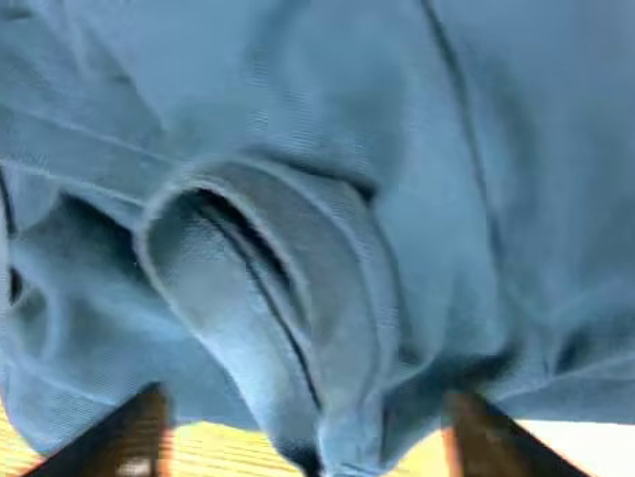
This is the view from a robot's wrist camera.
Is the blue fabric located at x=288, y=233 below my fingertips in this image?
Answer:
No.
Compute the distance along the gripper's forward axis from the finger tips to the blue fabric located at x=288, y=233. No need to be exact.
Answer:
About 6 centimetres, forward only.
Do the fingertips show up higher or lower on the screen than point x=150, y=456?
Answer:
The fingertips are higher in the shot.
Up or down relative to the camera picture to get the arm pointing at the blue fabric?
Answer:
Nudge it up.
